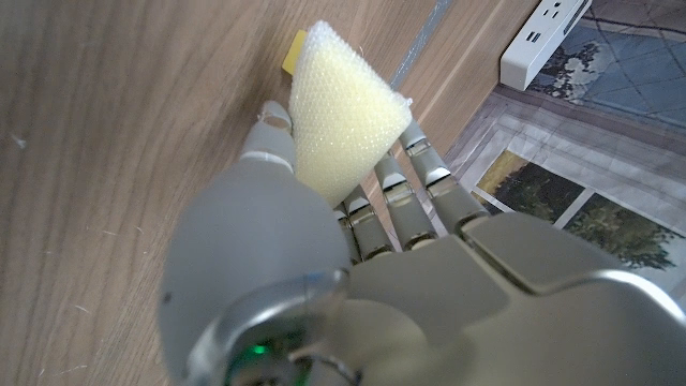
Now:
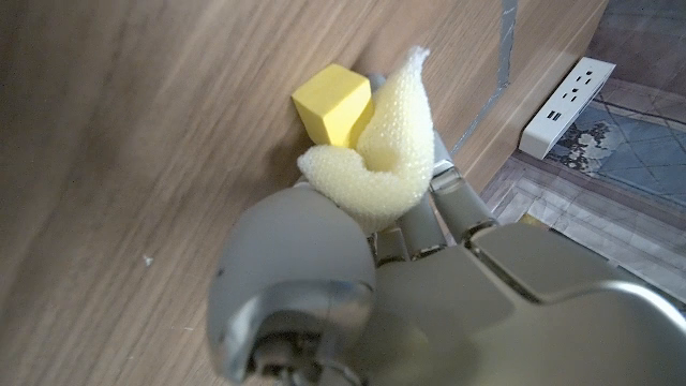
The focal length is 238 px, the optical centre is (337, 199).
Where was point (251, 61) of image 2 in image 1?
out of view
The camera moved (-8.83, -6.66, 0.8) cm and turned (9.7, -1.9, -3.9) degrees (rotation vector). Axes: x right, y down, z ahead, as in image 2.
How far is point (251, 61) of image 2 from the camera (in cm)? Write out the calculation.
In image 1: out of view, so can't triangulate
Depth by eye ≈ 7.1 cm
